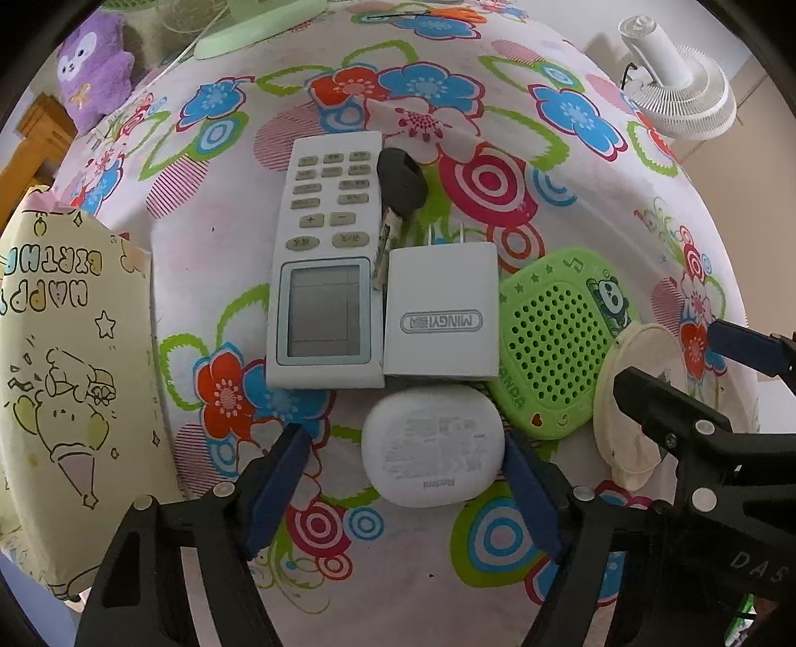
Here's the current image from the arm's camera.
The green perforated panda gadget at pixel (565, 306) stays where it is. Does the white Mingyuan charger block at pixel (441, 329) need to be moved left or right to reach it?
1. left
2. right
2.
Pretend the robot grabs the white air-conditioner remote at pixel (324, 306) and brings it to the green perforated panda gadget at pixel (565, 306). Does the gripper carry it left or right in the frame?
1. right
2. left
1.
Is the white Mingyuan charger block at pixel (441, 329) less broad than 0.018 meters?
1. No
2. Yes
1.
